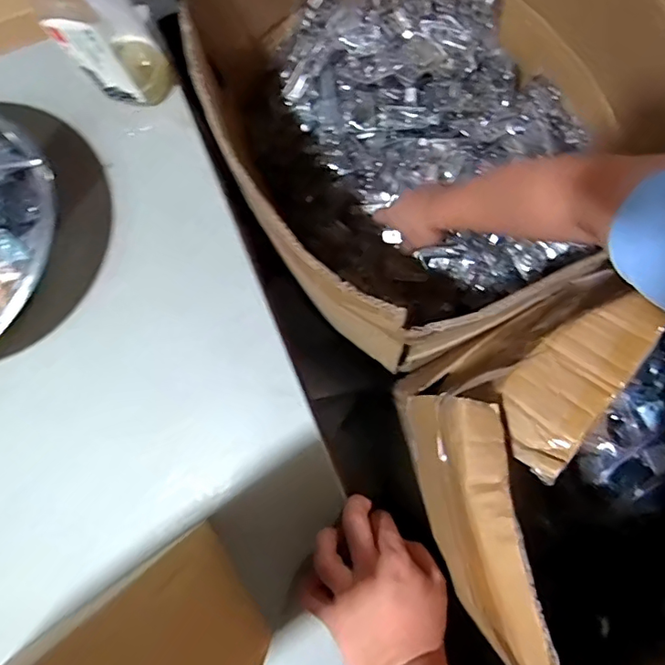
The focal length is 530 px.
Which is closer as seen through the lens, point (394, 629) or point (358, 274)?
point (394, 629)

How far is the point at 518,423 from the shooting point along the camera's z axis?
0.379m

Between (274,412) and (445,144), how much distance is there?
1.502 feet

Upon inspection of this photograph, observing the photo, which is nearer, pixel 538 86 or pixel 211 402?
pixel 211 402

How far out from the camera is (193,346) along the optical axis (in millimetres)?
504

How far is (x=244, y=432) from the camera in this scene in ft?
1.585

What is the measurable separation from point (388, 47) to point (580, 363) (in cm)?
50.5

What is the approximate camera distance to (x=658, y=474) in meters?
0.674

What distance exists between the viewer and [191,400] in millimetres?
497

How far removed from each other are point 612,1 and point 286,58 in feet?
1.343

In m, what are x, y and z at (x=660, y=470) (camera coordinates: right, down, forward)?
(0.424, 0.174, 0.677)

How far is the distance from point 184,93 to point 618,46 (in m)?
0.443

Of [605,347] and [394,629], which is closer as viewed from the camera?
[605,347]

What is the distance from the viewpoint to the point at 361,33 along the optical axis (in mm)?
660

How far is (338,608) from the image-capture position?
436 mm

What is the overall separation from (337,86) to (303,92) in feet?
0.157

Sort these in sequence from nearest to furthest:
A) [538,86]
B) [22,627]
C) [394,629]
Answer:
[394,629] < [22,627] < [538,86]

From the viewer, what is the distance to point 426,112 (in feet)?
2.282

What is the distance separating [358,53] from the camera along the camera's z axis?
671 mm

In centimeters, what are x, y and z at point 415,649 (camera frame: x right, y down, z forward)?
(6.3, 23.0, 41.6)

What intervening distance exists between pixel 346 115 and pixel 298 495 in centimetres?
48.3

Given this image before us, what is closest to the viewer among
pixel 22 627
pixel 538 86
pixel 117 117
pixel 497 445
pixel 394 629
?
pixel 497 445

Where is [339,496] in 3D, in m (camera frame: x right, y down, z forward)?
(0.008, 0.136, 0.470)
